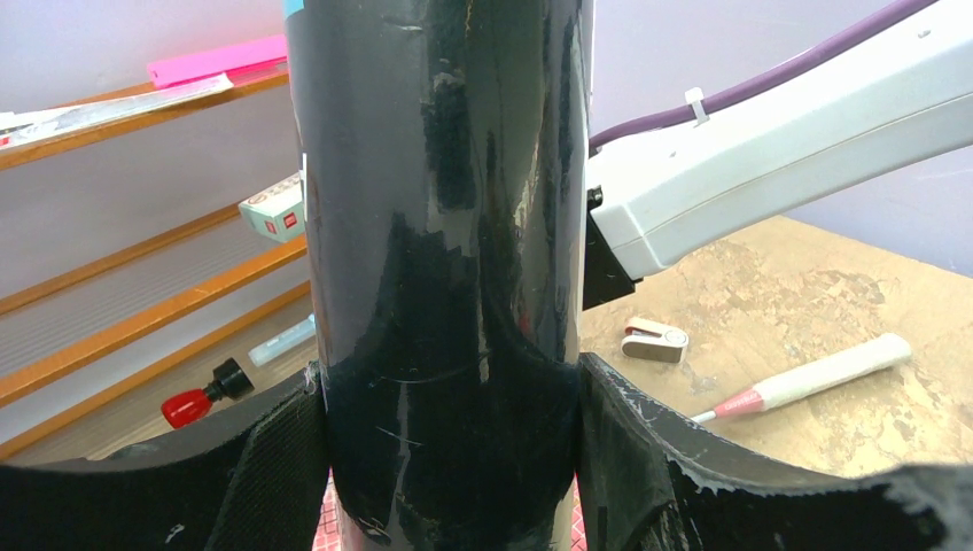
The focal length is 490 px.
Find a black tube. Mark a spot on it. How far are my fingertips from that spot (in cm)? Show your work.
Where the fingertips would meet: pixel (468, 363), depth ≈ 14.8 cm
Black tube: pixel (441, 83), depth ≈ 7.6 cm
Forward = object depth - fingertip depth = 7.6 - 14.8 = -7.2 cm
Right of the fingertips ≈ 0.0 cm
Down from the fingertips ≈ -5.5 cm
Straight-line distance = √(forward² + right² + down²) = √((-7.2)² + 0.0² + (-5.5)²) = 9.1 cm
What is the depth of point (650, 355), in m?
0.51
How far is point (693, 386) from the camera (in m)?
0.49
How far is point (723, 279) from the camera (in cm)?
60.8
